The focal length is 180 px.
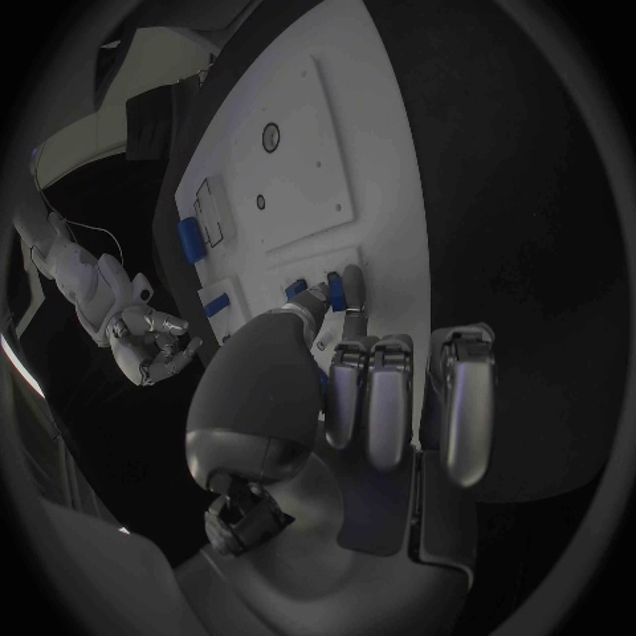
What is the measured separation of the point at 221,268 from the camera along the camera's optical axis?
0.248 m

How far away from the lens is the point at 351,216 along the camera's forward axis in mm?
120

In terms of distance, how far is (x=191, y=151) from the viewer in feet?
0.632

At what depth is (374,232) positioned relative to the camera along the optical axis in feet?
0.411

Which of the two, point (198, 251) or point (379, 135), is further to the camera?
point (198, 251)

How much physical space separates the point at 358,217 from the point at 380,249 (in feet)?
0.085

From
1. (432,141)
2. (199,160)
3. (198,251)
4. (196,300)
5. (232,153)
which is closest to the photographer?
(432,141)

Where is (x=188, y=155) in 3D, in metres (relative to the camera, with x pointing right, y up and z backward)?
(-0.218, 0.216, -0.200)

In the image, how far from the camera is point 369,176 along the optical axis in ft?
0.361

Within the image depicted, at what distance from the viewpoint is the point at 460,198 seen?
88 mm

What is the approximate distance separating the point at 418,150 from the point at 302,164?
0.281 ft

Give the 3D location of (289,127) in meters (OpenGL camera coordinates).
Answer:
(-0.025, 0.122, -0.111)

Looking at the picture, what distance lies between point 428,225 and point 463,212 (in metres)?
0.027

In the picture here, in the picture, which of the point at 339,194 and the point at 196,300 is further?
the point at 196,300

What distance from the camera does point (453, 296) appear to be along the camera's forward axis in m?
0.115

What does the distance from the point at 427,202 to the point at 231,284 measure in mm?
237

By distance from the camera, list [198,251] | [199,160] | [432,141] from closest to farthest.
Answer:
[432,141] → [199,160] → [198,251]

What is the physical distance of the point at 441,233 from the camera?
104 millimetres

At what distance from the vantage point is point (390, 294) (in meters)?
0.139

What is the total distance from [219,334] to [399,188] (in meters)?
0.348

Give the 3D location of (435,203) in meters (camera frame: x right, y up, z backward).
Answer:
(0.079, 0.064, -0.099)

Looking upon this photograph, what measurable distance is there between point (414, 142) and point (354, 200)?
57 millimetres

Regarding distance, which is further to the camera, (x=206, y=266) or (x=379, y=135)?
(x=206, y=266)
